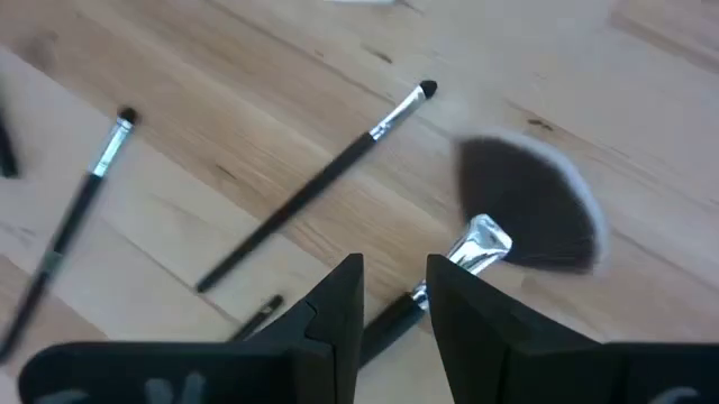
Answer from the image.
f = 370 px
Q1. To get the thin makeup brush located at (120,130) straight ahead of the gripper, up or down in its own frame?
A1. Up.

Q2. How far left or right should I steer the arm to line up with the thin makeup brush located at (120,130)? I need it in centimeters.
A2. Left by 13.0 cm.

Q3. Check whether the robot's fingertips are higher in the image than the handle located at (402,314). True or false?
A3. True.

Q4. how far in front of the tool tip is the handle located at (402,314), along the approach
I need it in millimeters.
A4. 30 mm.

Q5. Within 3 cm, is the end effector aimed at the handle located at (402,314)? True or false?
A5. False.

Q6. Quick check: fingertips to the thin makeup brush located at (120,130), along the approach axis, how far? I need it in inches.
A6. 3.4 in.

